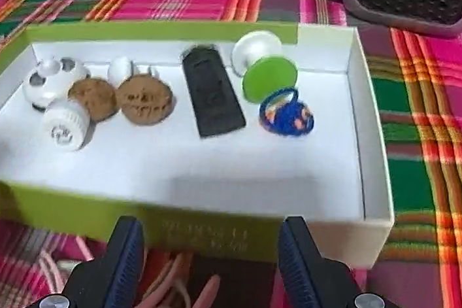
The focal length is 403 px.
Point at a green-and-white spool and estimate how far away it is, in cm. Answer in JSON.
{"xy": [266, 71], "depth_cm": 22.4}
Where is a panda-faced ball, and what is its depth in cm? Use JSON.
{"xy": [48, 78], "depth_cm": 25.1}
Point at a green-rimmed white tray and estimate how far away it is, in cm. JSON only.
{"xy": [374, 171], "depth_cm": 17.0}
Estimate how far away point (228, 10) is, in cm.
34.3
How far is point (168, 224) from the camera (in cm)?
15.5
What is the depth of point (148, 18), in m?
0.343
